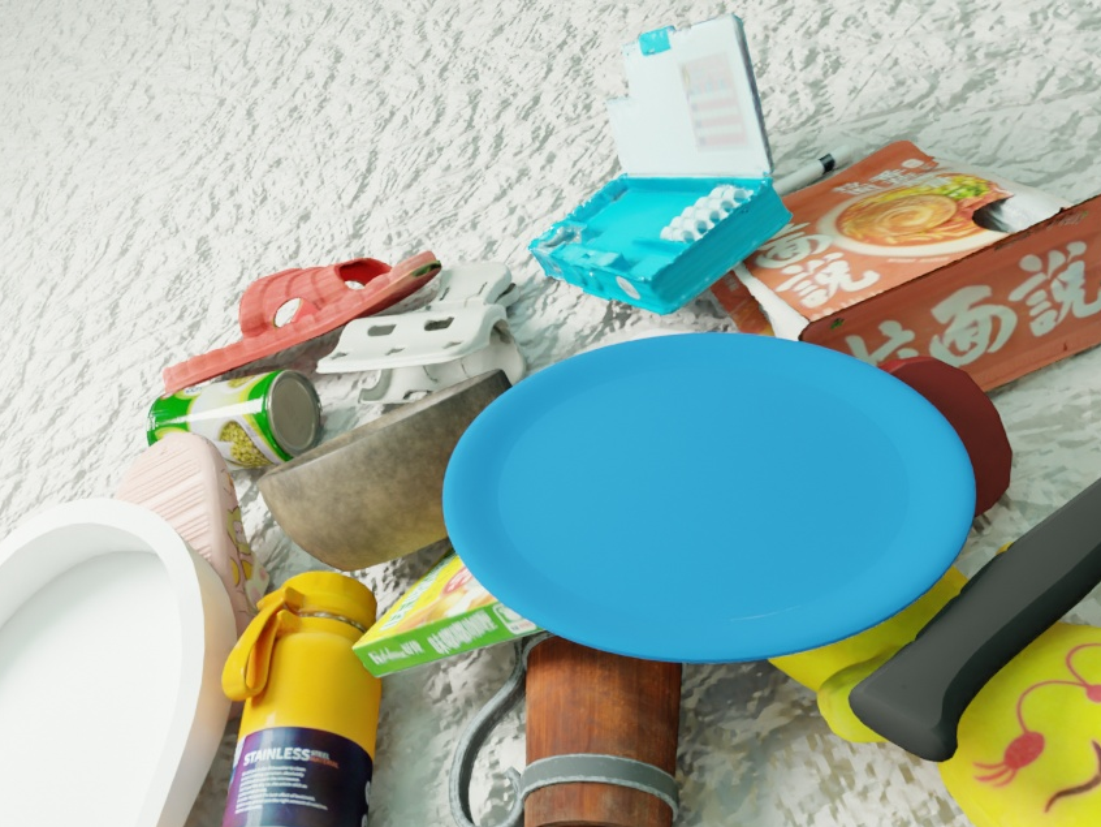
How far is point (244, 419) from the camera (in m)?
0.850
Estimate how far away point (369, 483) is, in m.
0.678
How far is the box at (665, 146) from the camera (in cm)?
74.6
